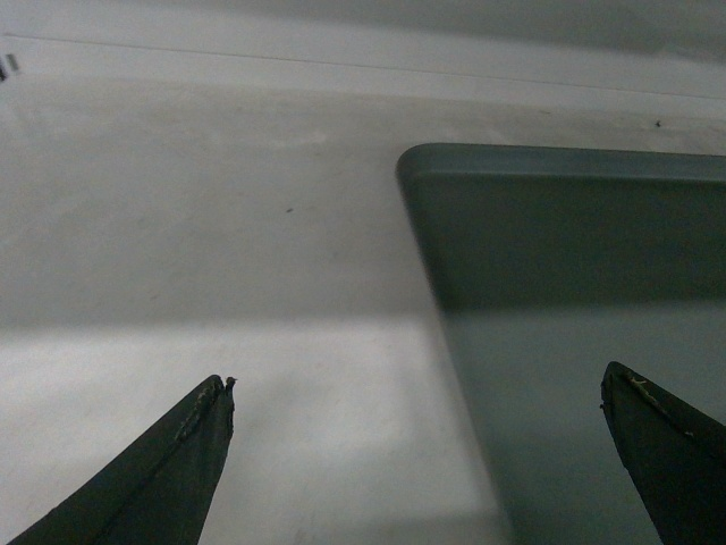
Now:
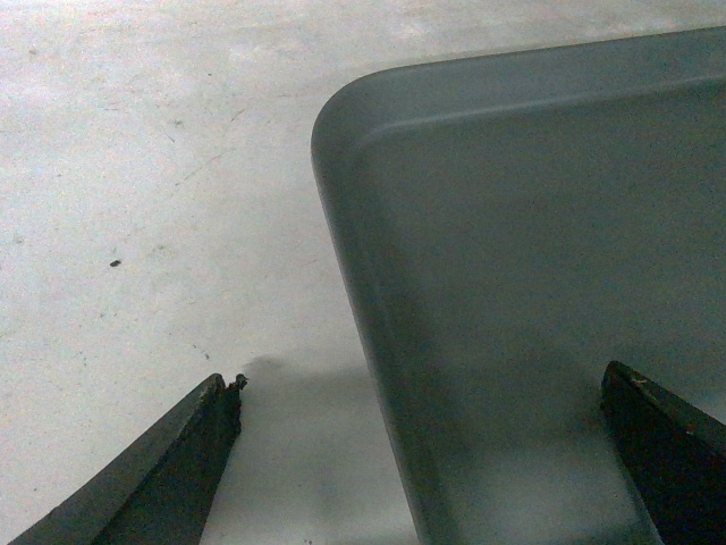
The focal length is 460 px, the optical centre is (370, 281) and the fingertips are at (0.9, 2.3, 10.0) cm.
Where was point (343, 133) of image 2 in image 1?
[411, 167]
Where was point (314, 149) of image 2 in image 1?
[397, 170]
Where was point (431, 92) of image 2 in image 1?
[461, 158]
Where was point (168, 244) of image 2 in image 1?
[315, 206]
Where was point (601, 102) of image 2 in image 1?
[555, 178]
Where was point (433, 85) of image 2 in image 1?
[463, 155]
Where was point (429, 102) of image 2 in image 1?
[458, 163]
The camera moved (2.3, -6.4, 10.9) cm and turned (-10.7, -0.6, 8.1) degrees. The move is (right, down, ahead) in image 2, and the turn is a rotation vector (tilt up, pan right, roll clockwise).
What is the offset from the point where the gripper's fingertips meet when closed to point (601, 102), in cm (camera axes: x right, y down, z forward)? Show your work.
Match in image 1: (555, 178)
Lens distortion: small
Corrected for the turn = (555, 178) rotated by (10.7, 0.6, -8.1) degrees = (550, 54)
Parallax in x = 550 - 601 = -51 px
Pixels from centre = 550 - 370 = 180 px
Depth = (focal length × move right - pixels from centre × move ahead) / parallax = (460 × 2.3 - 180 × 10.9) / (-51) = (1058 - 1962) / (-51) = -904 / (-51) = 17.7 cm
Right of the camera ≈ 9.1 cm
Down from the camera ≈ -7.0 cm
Offset = (right, down, depth) - fingertips = (9.1, -7.0, 17.7) - (0.9, 2.3, 10.0) = (8.2, -9.3, 7.7) cm
Between the fingers? no
